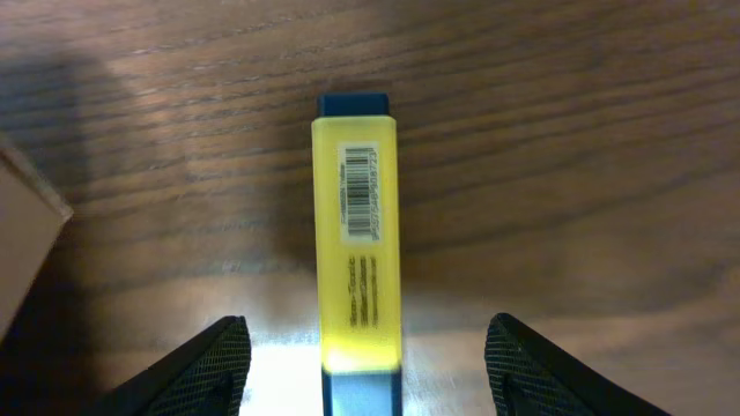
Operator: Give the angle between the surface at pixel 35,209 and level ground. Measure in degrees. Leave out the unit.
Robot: 88
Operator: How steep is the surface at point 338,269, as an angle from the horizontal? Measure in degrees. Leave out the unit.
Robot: 3
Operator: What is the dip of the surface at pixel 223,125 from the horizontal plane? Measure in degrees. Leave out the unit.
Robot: 0
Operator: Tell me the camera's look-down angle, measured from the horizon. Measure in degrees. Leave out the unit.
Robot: 89
